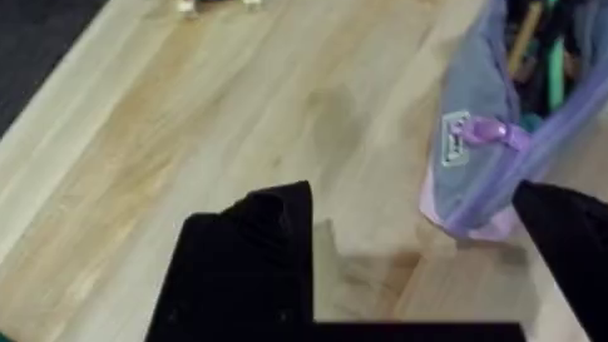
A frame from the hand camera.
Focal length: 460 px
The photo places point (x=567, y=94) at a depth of 35.2 centimetres.
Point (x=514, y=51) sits 35.1 centimetres from the camera.
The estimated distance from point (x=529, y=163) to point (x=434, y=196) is 7.7 centimetres.
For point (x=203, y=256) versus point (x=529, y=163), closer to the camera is point (x=203, y=256).
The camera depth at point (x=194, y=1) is 44.9 centimetres.
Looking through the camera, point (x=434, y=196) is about 33.8 centimetres away.
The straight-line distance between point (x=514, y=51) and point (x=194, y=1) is 29.8 centimetres.
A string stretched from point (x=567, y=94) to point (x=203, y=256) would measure 32.6 centimetres.
